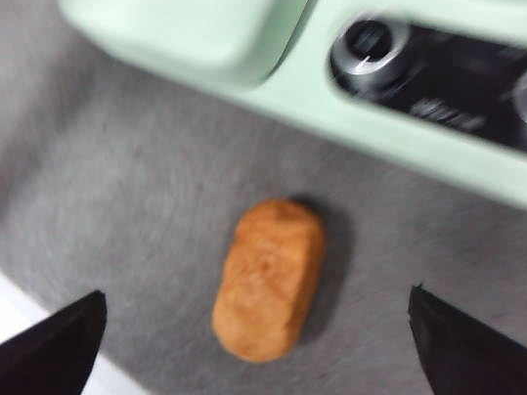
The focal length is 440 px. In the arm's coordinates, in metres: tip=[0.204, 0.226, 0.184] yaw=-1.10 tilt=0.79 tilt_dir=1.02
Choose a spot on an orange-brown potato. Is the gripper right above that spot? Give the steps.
Orange-brown potato: at (274, 258)
Where the gripper would land: (380, 316)
Offset right in the picture ~ -0.043 m
Offset up in the picture ~ 0.028 m
Picture right, in the arm's axes = (cos(yaw), sin(yaw)) = (cos(-1.10), sin(-1.10)) = (0.454, -0.891)
Picture up, in the arm's axes = (-sin(yaw), cos(yaw)) = (0.891, 0.454)
Move = offset right * picture right + offset up * picture up = -0.043 * (0.454, -0.891) + 0.028 * (0.891, 0.454) = (0.005, 0.051) m
Target = tip + move = (0.204, 0.226) + (0.005, 0.051) = (0.209, 0.277) m
Length of the move = sqrt(0.005**2 + 0.051**2) = 0.051 m
Lined up (within 0.02 m)? 0.051 >= 0.02, so no
